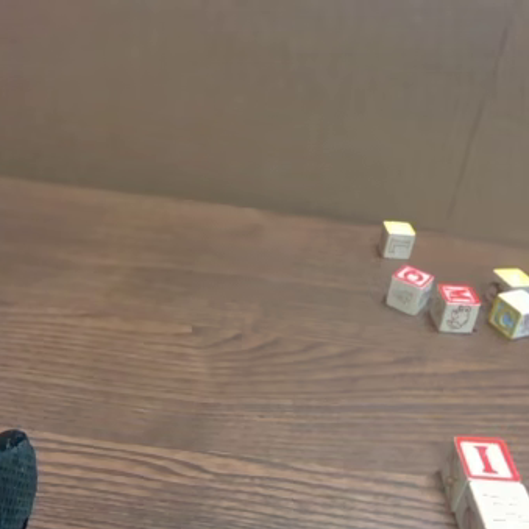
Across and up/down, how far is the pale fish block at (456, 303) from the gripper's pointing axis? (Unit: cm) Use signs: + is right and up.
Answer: (13.5, -13.0)
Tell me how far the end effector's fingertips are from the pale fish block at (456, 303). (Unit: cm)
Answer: 35.5
